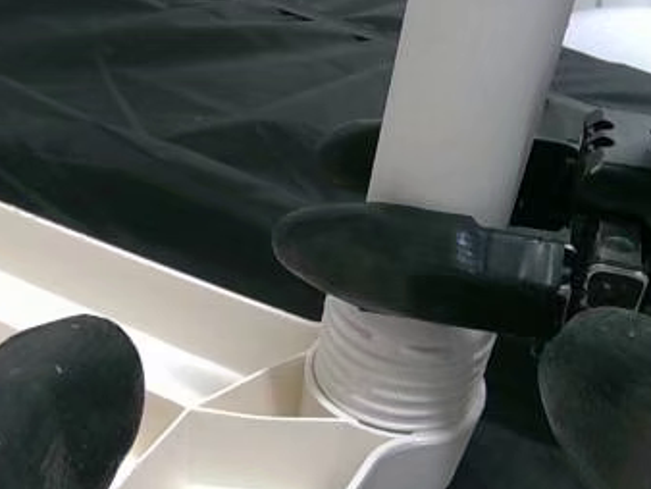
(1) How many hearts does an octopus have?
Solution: Three hearts
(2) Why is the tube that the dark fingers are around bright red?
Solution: It isn't red; the tube is white.
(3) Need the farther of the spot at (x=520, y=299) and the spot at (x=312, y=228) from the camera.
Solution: The spot at (x=312, y=228)
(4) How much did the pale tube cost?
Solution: I can't tell its price from the photo.
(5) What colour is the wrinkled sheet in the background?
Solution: Black or very dark grey
